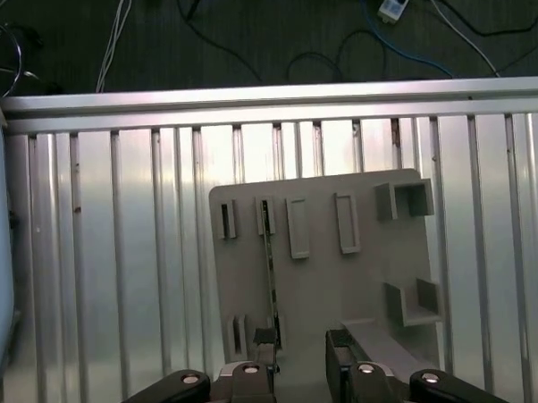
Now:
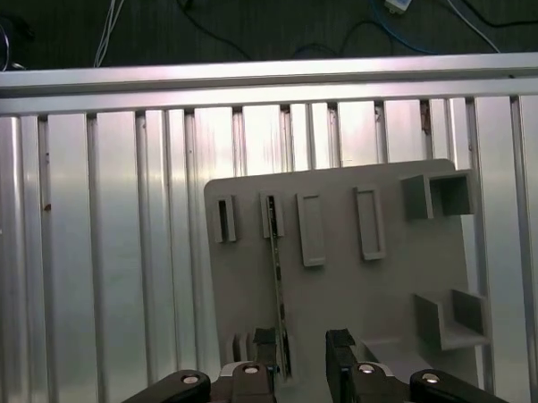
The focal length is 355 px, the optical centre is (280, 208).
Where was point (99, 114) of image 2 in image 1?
[121, 131]
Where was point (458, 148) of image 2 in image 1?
[423, 159]
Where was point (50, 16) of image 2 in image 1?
[59, 26]
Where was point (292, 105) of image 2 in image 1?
[283, 124]
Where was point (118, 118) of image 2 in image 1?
[137, 134]
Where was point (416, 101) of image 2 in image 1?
[388, 119]
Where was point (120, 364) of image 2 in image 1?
[138, 340]
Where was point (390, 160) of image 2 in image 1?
[365, 169]
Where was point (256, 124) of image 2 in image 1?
[253, 139]
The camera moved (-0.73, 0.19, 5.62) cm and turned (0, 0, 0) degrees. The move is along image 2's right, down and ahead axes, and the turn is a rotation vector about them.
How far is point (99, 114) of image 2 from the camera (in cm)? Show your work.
In image 1: (121, 131)
Lens distortion: small
With the camera's turn undone = (121, 131) rotated by (0, 0, 0) degrees = (121, 131)
Disparity in x = 121 − 99 = 22 px
Pixels from centre = 121 − 280 = -159 px
Depth = (focal length × move right − pixels from centre × move ahead) / disparity = (355 × (-0.73) − (-159) × 5.62) / 22 = (-259.15 − (-893.58)) / 22 = 634.43 / 22 = 28.8 cm
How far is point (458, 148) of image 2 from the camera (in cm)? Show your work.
In image 1: (423, 159)
Lens distortion: small
With the camera's turn undone = (423, 159) rotated by (0, 0, 0) degrees = (423, 159)
Disparity in x = 423 − 458 = -35 px
Pixels from centre = 423 − 280 = 143 px
Depth = (focal length × move right − pixels from centre × move ahead) / disparity = (355 × (-0.73) − 143 × 5.62) / (-35) = (-259.15 − 803.66) / (-35) = -1062.81 / (-35) = 30.4 cm
